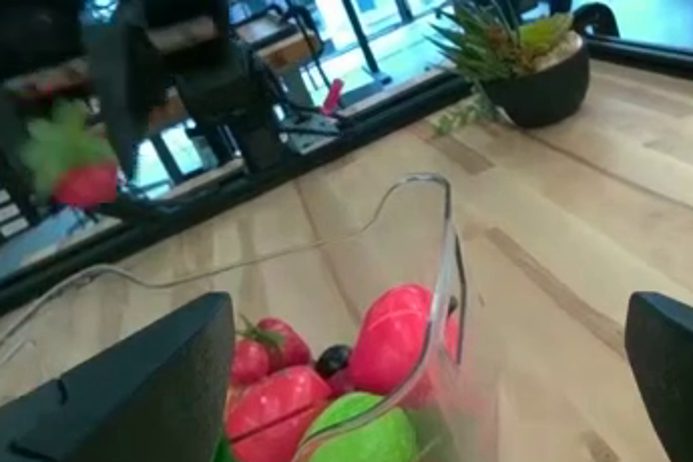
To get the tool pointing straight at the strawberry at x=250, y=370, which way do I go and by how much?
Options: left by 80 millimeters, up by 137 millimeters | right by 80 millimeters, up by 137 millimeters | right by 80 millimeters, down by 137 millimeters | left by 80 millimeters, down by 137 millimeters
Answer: left by 80 millimeters, down by 137 millimeters
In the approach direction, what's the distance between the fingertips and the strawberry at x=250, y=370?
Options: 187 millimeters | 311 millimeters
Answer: 187 millimeters
